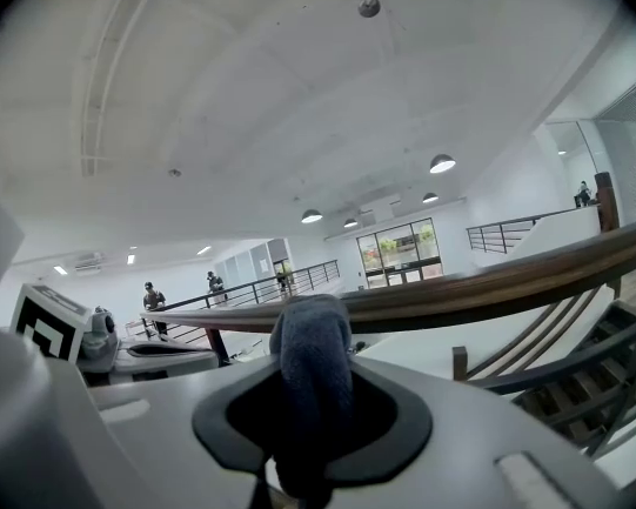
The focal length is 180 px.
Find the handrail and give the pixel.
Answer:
(503, 287)

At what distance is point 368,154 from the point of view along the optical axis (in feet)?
13.15

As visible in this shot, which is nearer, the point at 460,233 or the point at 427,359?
the point at 427,359

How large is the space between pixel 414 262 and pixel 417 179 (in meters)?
3.43

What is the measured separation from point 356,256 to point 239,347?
6283 mm

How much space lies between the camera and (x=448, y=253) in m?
6.25

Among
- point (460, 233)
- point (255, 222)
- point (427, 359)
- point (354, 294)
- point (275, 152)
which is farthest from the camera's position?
point (460, 233)

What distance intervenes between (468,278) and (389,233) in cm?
786.6

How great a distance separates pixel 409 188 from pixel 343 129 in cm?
414.2

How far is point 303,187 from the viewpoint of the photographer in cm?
491.4

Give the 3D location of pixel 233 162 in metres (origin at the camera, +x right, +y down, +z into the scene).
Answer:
(-1.695, -1.872, 3.203)

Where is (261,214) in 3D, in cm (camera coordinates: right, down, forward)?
(-158.9, -114.3, 485.3)

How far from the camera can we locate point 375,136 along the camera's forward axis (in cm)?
341.1

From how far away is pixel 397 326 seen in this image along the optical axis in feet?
0.95

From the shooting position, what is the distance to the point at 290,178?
14.243 ft

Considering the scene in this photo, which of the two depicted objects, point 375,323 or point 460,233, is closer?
point 375,323

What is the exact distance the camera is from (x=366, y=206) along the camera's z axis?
19.561ft

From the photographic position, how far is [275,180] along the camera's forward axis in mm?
4230
